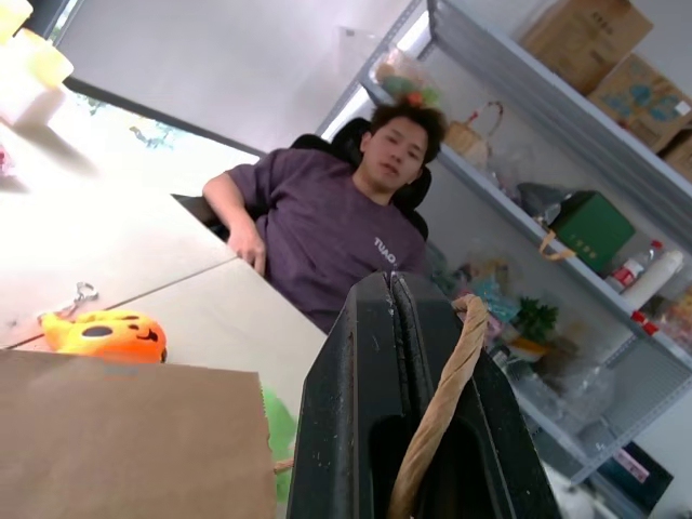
Question: the depth at the spot at [543, 217]? Use a full sentence.
Answer: The distance between the lens and the spot at [543, 217] is 144.8 centimetres.

Question: Is the spot at [212, 180] nearer to the point the photo was taken from than the spot at [425, 314]? Return a boolean.
Answer: False

Question: Could you estimate how far the spot at [378, 218] is from the camera? Use a full sentence.
Answer: Looking through the camera, the spot at [378, 218] is about 102.6 centimetres away.

Question: Of the spot at [231, 321] and the spot at [503, 412], which has the smaller depth? Use a full sentence.
Answer: In the depth comparison of the spot at [231, 321] and the spot at [503, 412], the closer one is the spot at [503, 412].

Question: What's the 3D distance the spot at [503, 412] to the spot at [378, 218]? Use a full sentence.
Answer: The distance of the spot at [503, 412] from the spot at [378, 218] is about 97.5 centimetres.

Question: Tell me the distance between the camera and the spot at [291, 154]. Use a full sentence.
Answer: The scene depth at the spot at [291, 154] is 108.3 centimetres.

